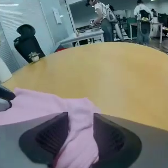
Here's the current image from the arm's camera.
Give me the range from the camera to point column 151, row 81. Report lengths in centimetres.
Roughly 14.6 centimeters.

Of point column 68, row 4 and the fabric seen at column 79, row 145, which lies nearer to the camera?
The fabric seen at column 79, row 145.

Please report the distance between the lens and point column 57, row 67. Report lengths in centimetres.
Roughly 35.0 centimeters.

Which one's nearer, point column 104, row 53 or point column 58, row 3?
Point column 104, row 53.

